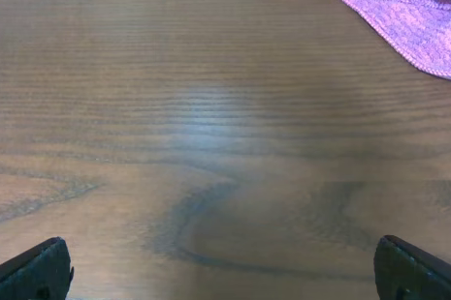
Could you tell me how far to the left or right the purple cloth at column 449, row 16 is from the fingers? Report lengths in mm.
178 mm right

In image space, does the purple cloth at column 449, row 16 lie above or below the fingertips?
above

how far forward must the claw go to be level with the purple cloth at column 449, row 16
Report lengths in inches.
7.4 in

